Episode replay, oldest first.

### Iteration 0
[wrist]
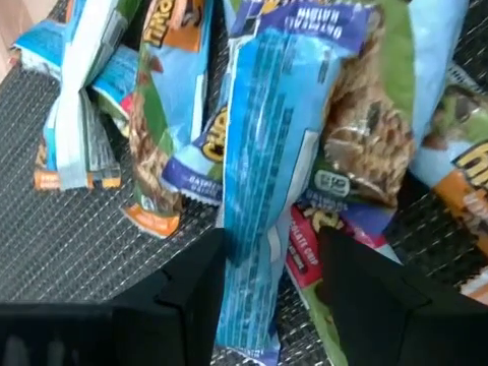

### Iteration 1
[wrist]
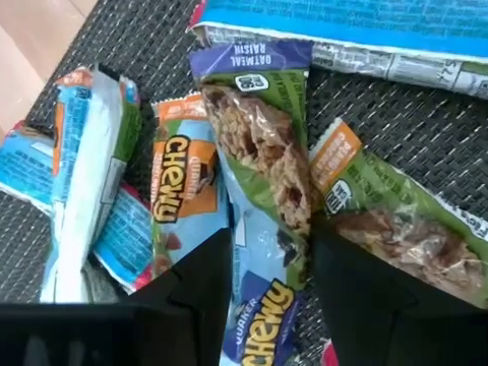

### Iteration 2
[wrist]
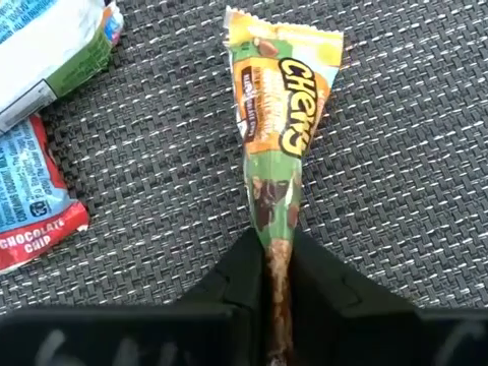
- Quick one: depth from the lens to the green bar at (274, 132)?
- about 9.6 cm
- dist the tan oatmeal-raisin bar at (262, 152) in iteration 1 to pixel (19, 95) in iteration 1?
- about 16.4 cm
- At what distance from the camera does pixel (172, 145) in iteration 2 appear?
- about 11.2 cm
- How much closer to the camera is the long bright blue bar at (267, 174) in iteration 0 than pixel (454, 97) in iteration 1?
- 2.0 cm
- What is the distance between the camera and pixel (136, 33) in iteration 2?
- about 11.7 cm
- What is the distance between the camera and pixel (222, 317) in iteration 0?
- about 10.4 cm
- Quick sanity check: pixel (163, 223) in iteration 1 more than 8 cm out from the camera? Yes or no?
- yes
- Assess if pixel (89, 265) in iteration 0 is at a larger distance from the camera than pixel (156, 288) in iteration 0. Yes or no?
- yes
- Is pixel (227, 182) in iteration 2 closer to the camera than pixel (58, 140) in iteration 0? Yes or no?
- yes
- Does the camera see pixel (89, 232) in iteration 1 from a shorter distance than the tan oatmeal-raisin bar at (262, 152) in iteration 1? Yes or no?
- no
